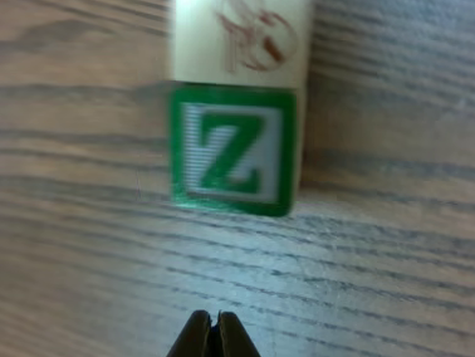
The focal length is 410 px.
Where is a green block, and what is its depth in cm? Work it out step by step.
Position in the image: (234, 122)
Opposite edges: (228, 211), (235, 86)
Apparent size = sqrt((235 - 228)^2 + (211 - 86)^2) = 125 px
Real size ≈ 3.0 cm
Distance = focal length * real size / apparent size = 410 * 3.0 / 125 = 9.8 cm
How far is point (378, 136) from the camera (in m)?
0.115
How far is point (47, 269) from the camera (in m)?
0.160
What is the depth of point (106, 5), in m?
0.123
